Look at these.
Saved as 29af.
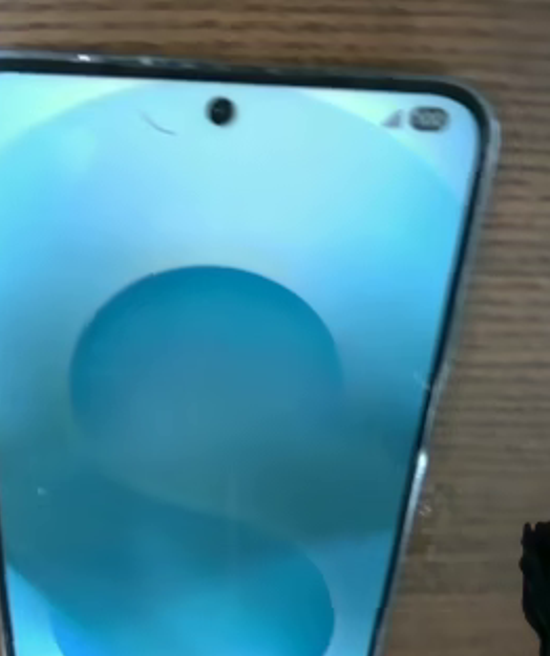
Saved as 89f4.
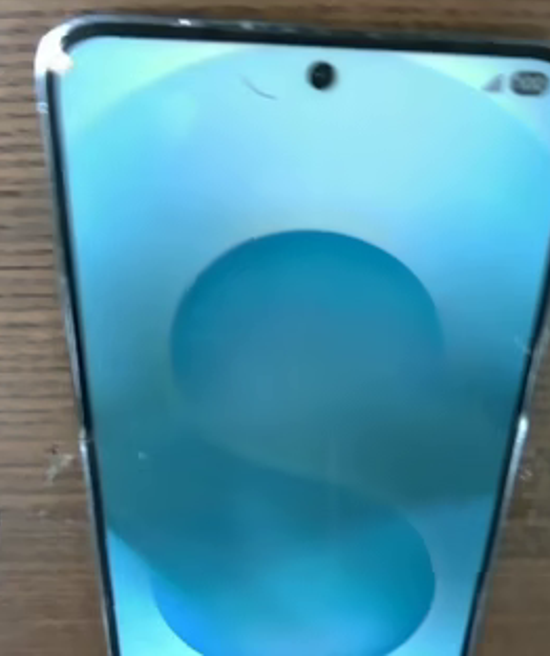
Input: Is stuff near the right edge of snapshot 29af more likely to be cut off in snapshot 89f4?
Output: yes
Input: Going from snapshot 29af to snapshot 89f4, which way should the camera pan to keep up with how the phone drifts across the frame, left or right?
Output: right
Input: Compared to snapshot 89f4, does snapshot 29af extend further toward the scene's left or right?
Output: right
